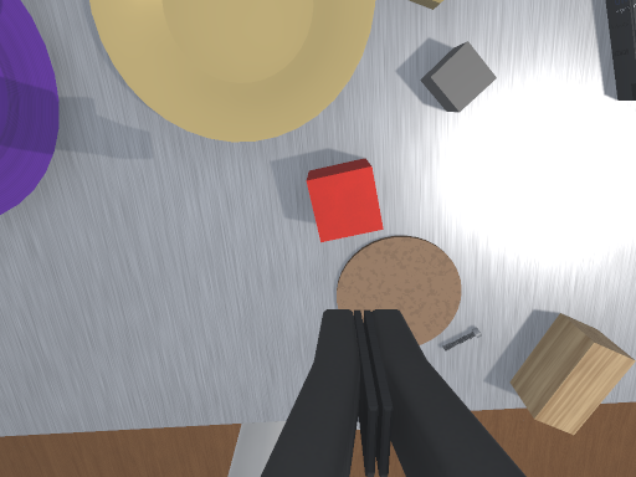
From where the camera is, is the bolt at x=465, y=338 the more distant one compared to the block at x=344, y=200? Yes or no?

yes

From where the camera is, is the cube at x=458, y=77 the more distant one compared to the spot at pixel x=218, y=435? Yes or no?

no

From where the camera is, is the spot at pixel x=102, y=357 the more distant one compared to the spot at pixel x=533, y=142? Yes or no?

yes

From where the camera is, is the spot at pixel x=35, y=3 the more distant one compared to the spot at pixel x=45, y=298? Yes or no?

no

